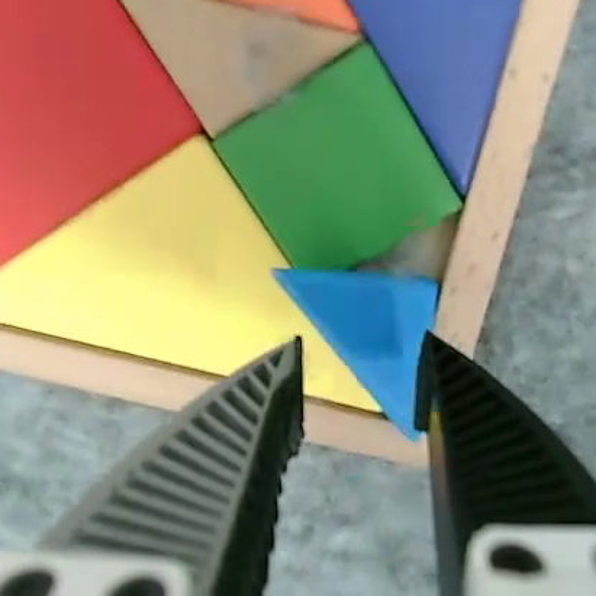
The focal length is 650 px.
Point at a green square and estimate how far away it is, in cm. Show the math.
Location: (337, 166)
Edge pixels: (290, 93), (389, 248)
Size in the image = sqrt((389 - 290)^2 + (248 - 93)^2) = 184 px
Physical size ≈ 3.6 cm
Distance from the camera = focal length * physical size / size in the image = 650 * 3.6 / 184 = 12.7 cm
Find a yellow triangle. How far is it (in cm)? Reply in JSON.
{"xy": [158, 274], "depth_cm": 13.6}
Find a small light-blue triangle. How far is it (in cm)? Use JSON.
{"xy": [374, 318], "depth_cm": 13.6}
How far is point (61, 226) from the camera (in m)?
0.134
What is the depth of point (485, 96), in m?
0.124
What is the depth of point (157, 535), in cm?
7.7
